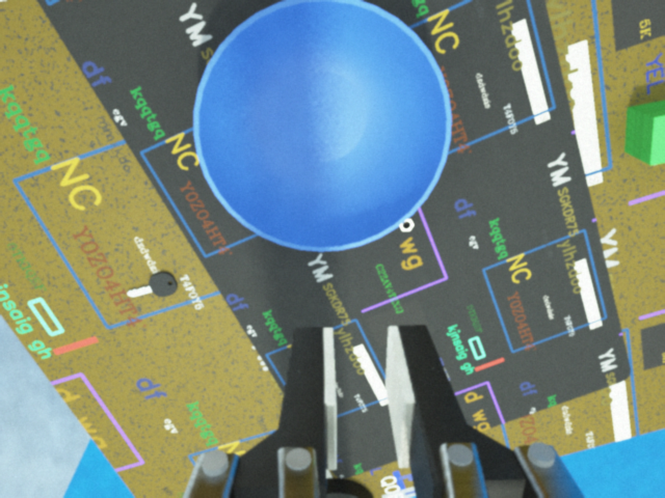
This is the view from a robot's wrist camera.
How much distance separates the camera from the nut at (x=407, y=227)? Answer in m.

0.413 meters

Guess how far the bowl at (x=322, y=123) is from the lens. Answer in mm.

374 millimeters

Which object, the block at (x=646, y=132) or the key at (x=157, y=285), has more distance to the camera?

The key

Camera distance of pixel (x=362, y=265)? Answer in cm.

42.9 centimeters

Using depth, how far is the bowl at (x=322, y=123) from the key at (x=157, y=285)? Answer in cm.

18.3 centimeters

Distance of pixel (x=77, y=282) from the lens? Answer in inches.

16.7 inches

